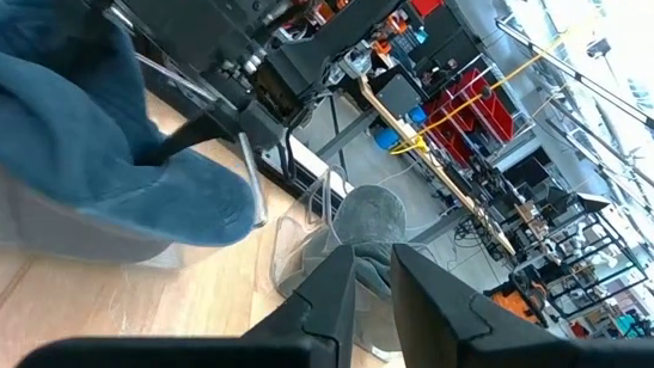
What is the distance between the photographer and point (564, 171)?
5389 millimetres

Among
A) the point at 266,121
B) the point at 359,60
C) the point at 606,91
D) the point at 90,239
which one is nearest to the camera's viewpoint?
the point at 266,121

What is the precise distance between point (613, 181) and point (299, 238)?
6.10m

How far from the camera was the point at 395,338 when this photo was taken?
0.47 metres

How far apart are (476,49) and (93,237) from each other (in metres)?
4.94

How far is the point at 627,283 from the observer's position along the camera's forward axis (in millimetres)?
4910

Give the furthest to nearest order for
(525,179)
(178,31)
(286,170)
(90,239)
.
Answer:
1. (525,179)
2. (286,170)
3. (90,239)
4. (178,31)

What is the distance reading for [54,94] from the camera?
214mm

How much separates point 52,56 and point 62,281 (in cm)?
15.4

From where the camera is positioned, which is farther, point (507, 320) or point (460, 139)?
point (460, 139)

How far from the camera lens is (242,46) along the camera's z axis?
21.5 centimetres

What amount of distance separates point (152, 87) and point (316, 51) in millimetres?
212

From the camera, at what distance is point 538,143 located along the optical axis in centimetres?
528.5

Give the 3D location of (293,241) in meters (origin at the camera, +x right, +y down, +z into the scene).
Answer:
(-0.046, 0.080, 0.530)

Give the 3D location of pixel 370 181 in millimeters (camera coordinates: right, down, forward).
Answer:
(406, -25, 3612)

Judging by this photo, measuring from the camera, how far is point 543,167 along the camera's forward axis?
207.94 inches

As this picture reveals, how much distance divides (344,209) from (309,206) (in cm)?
12.9

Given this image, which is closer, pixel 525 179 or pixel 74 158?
pixel 74 158

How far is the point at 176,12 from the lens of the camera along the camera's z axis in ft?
0.64

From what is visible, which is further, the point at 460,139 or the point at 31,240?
the point at 460,139

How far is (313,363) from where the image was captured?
3.8cm

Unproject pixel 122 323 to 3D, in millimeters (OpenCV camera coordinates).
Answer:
(-154, 105, 287)

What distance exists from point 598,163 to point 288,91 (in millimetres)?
6046
